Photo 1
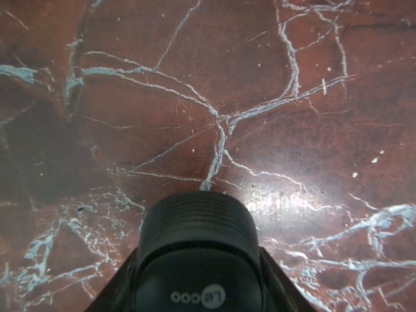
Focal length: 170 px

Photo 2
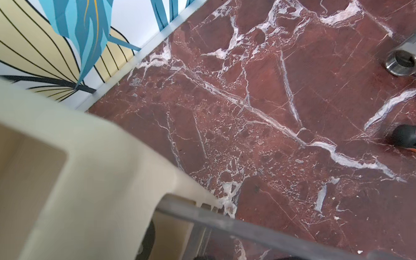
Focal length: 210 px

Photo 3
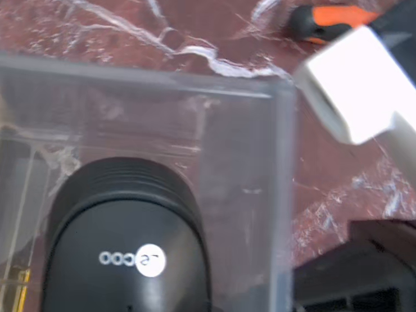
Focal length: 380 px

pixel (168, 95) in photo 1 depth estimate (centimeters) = 11
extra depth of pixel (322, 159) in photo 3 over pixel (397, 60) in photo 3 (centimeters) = 22
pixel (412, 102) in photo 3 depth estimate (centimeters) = 14
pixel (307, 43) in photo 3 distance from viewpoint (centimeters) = 37
